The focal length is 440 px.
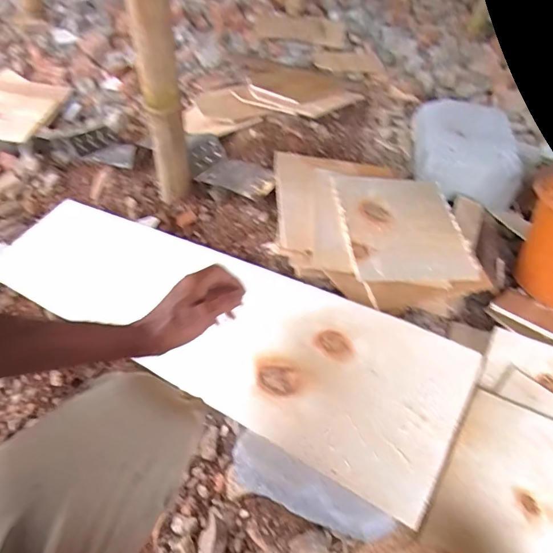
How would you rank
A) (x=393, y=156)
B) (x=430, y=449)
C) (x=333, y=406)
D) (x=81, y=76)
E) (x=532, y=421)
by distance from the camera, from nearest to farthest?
(x=430, y=449) → (x=333, y=406) → (x=532, y=421) → (x=393, y=156) → (x=81, y=76)

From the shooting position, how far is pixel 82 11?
1.568 m

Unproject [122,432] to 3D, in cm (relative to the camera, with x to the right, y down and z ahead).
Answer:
(-12.0, 12.2, 34.5)

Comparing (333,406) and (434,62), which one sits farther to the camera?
(434,62)

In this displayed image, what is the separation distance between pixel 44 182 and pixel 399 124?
874mm

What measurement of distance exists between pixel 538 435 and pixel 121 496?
52.4 cm

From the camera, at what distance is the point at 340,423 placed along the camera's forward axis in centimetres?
51.7

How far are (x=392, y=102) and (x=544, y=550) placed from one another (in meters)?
1.006

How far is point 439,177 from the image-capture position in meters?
0.883

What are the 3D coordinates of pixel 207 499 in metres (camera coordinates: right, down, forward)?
(-0.094, 0.305, 0.605)

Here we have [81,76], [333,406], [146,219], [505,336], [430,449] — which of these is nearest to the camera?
[430,449]

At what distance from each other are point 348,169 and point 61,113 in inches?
33.27

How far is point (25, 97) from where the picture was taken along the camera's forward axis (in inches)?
47.21

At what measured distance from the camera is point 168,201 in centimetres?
87.7

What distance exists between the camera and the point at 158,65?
0.682 meters

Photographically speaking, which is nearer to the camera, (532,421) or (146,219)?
(532,421)

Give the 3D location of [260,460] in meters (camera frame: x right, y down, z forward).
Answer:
(-0.019, 0.215, 0.517)

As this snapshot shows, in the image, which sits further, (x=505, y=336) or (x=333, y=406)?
(x=505, y=336)

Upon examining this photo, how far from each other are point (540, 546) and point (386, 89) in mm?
1108

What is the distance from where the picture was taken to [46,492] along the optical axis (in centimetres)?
32.3

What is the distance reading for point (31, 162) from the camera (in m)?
1.095

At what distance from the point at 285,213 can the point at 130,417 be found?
44.6 cm

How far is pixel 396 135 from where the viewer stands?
3.403ft
